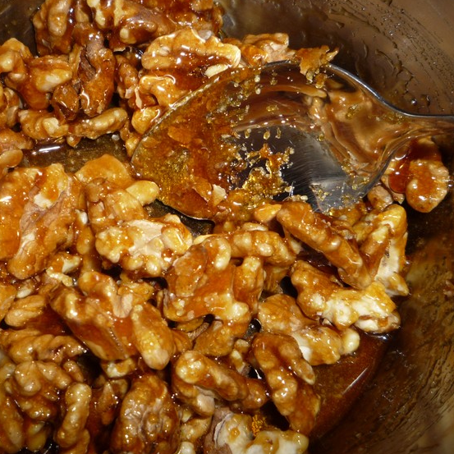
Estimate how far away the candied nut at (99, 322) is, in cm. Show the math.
Edges: (104, 274), (104, 361)
Physical span ≈ 2.3 cm
Span in pixels = 361 − 274 = 87 px
Focal length ≈ 570 px
Depth = focal length × physical span / span in pixels = 570 × 2.3 / 87 = 15.1 cm
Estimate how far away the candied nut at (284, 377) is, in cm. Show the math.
Edges: (258, 333), (311, 431)
Physical span ≈ 2.9 cm
Span in pixels = √((311 − 258)² + (431 − 333)²) = 111 px
Depth = focal length × physical span / span in pixels = 570 × 2.9 / 111 = 14.9 cm
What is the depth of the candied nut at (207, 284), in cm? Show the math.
Edges: (165, 278), (263, 278)
Physical span ≈ 2.9 cm
Span in pixels = 263 − 165 = 98 px
Depth = focal length × physical span / span in pixels = 570 × 2.9 / 98 = 16.9 cm
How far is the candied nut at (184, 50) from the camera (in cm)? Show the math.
Edges: (141, 55), (240, 50)
Physical span ≈ 3.3 cm
Span in pixels = √((240 − 141)² + (55 − 50)²) = 99 px
Depth = focal length × physical span / span in pixels = 570 × 3.3 / 99 = 19.0 cm
